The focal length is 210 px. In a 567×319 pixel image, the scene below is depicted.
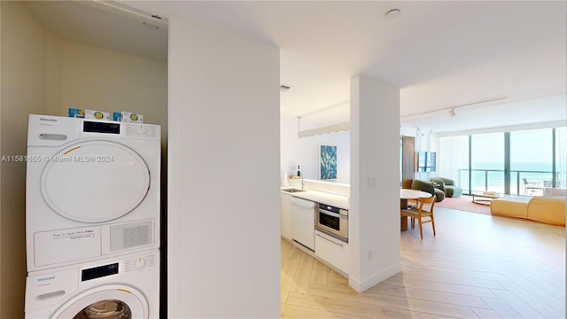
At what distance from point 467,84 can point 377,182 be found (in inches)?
68.9

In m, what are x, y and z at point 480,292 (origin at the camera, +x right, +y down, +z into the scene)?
(2.17, 1.47, 2.28)

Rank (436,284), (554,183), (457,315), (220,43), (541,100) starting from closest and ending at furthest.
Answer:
(220,43)
(457,315)
(436,284)
(541,100)
(554,183)

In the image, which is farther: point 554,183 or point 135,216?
point 554,183

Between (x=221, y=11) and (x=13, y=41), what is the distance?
1.28 metres

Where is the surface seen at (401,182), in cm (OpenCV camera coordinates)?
(385, 73, 673)

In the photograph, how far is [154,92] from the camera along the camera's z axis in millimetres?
2125

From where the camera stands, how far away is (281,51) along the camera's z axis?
74.2 inches

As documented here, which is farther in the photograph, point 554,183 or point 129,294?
point 554,183

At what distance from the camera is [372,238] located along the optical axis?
2445 millimetres

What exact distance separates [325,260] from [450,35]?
9.16ft

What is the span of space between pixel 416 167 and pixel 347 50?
6.96 meters

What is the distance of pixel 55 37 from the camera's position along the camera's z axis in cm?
167

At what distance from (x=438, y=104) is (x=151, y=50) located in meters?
4.29

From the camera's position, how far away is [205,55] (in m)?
1.47

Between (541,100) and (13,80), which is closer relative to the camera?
(13,80)

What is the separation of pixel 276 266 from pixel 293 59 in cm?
189

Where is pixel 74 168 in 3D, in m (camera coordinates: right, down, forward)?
(-1.21, 0.05, 1.20)

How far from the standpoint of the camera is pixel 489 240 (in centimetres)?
371

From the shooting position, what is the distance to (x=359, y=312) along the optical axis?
79.5 inches

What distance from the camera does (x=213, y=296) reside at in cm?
147

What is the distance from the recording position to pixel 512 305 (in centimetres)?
209

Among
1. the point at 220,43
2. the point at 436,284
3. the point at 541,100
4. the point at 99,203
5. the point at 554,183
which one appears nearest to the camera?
the point at 99,203
